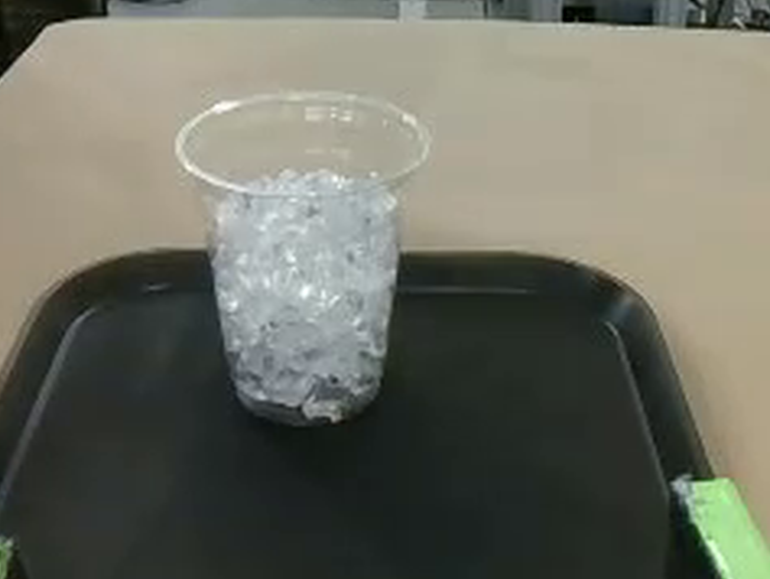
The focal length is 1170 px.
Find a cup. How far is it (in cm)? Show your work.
Location: (300, 170)
Opposite edges: (302, 92), (302, 424)
Apparent size = 424 - 92 = 332 px
Actual size: about 12.7 cm
Distance from the camera = focal length * actual size / apparent size = 1170 * 12.7 / 332 = 44.8 cm
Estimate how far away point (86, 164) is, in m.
0.656
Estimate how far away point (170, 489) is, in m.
0.405
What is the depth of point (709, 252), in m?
0.568
